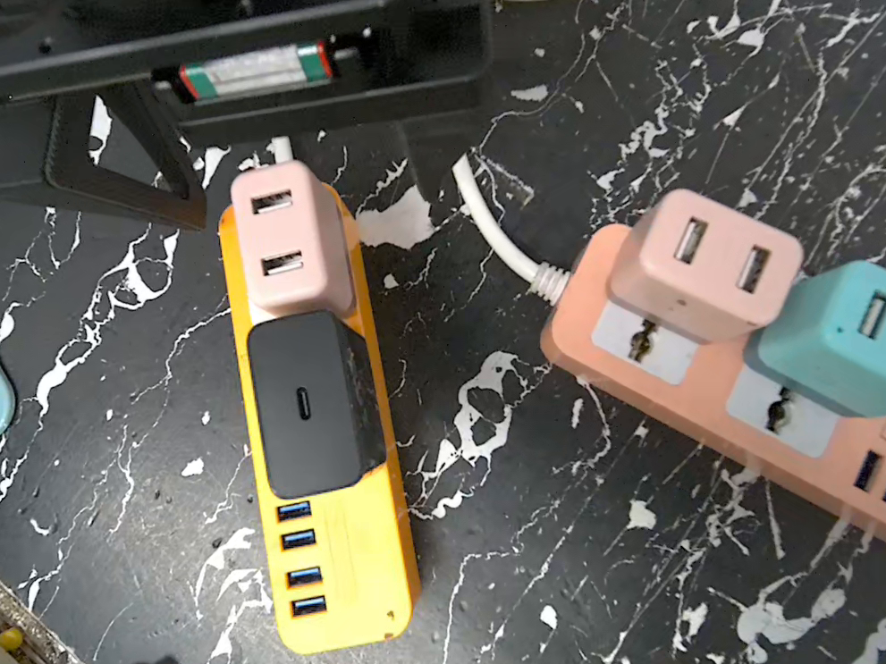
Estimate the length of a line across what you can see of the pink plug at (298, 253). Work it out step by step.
Real size ≈ 4.4 cm
Endpoints: (281, 163), (309, 310)
Size in pixels = sqrt((309 - 281)^2 + (310 - 163)^2) = 150 px
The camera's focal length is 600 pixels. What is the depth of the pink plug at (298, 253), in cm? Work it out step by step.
Depth = focal length * real size / size in pixels = 600 * 4.4 / 150 = 17.6 cm
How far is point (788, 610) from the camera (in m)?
0.224
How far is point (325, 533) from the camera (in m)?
0.211
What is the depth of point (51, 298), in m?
0.266
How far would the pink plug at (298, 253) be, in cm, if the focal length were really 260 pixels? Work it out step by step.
Depth = focal length * real size / size in pixels = 260 * 4.4 / 150 = 7.6 cm
